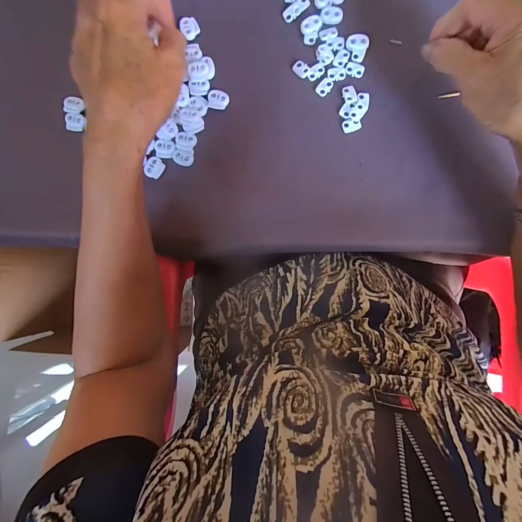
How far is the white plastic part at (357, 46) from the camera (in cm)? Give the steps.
Edges: (357, 33), (357, 63)
Actual span ≈ 3.0 cm
Apparent span = 63 - 33 = 30 px
Focal length ≈ 280 px
Distance = focal length × actual span / apparent span = 280 × 3.0 / 30 = 28.0 cm
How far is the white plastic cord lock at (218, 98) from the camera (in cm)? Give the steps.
Edges: (207, 100), (229, 100)
Actual span ≈ 2.3 cm
Apparent span = 229 - 207 = 22 px
Distance = focal length × actual span / apparent span = 280 × 2.3 / 22 = 29.3 cm
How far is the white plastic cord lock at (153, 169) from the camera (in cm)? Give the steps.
Edges: (155, 156), (155, 179)
Actual span ≈ 2.4 cm
Apparent span = 179 - 156 = 23 px
Distance = focal length × actual span / apparent span = 280 × 2.4 / 23 = 29.2 cm
